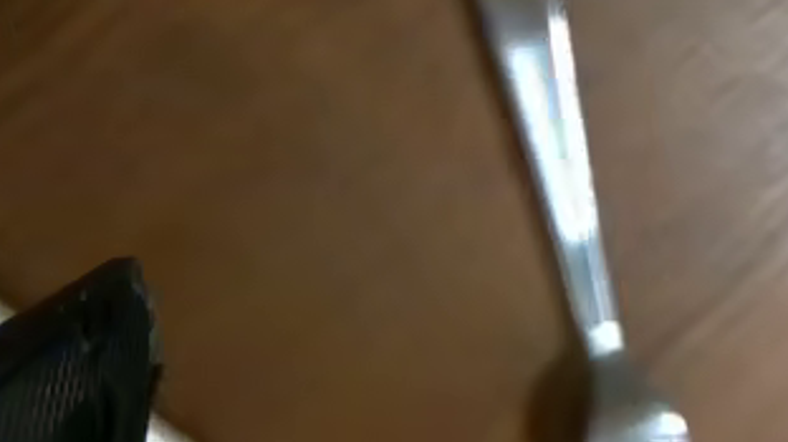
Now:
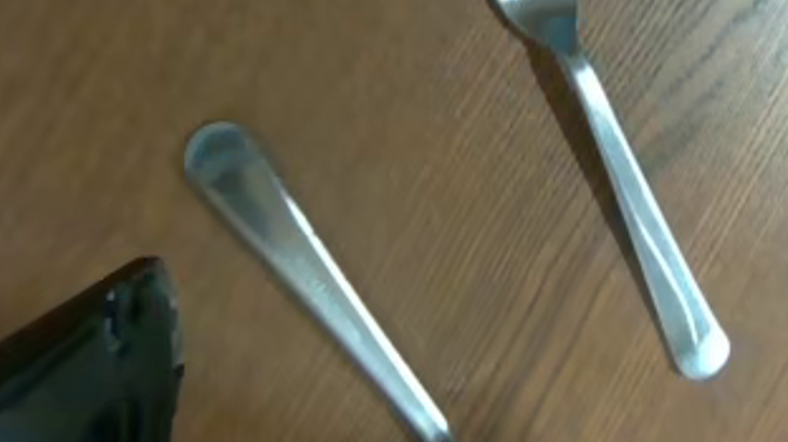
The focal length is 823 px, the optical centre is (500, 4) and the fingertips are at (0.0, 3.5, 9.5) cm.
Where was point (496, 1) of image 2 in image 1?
out of view
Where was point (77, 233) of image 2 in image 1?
out of view
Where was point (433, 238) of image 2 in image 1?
[673, 139]
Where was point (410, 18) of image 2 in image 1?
out of view
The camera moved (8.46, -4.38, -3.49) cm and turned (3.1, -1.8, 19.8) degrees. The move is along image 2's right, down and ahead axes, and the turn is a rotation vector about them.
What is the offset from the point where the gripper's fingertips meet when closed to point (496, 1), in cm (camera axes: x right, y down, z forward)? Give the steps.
In image 1: out of view, so can't triangulate
Estimated depth ~ 25.1 cm
Right of the camera = (x - centre x) * depth / focal length = (496 - 500) * 25.1 / 823 = -0.1 cm
Down from the camera = (y - centre y) * depth / focal length = (1 - 4) * 25.1 / 823 = -0.1 cm
Offset = (right, down, depth) - fingertips = (-0.1, -0.1, 25.1) - (0.0, 3.5, 9.5) = (-0.1, -3.6, 15.6) cm
Between the fingers? no
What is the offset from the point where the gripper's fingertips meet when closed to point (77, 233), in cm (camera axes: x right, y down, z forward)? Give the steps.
In image 1: out of view, so can't triangulate
Estimated depth ~ 22.8 cm
Right of the camera = (x - centre x) * depth / focal length = (77 - 500) * 22.8 / 823 = -11.7 cm
Down from the camera = (y - centre y) * depth / focal length = (233 - 4) * 22.8 / 823 = 6.3 cm
Offset = (right, down, depth) - fingertips = (-11.7, 6.3, 22.8) - (0.0, 3.5, 9.5) = (-11.7, 2.8, 13.3) cm
Between the fingers? no
